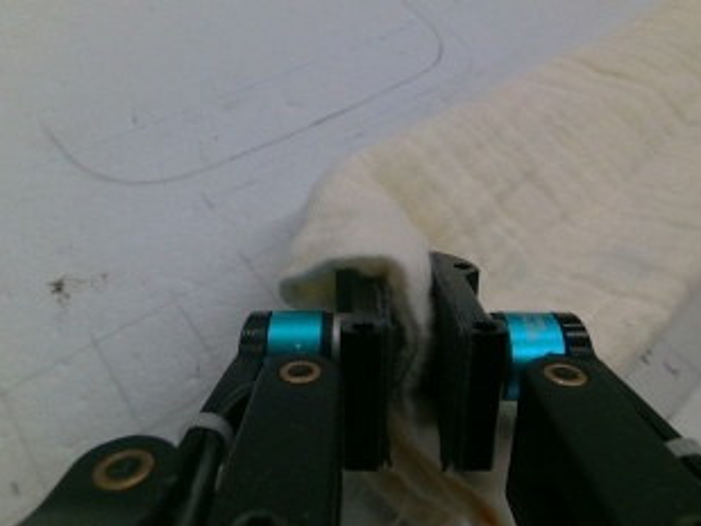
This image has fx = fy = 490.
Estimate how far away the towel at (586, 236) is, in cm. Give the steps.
Real span ≈ 8.8 cm
Edge pixels: (438, 116), (677, 310)
Span in pixels = √((677 − 438)² + (310 − 116)²) = 308 px
Depth = focal length × real span ÷ span in pixels = 490 × 8.8 ÷ 308 = 14.0 cm
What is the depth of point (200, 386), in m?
0.109
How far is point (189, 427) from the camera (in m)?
0.064
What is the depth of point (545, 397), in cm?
6.5
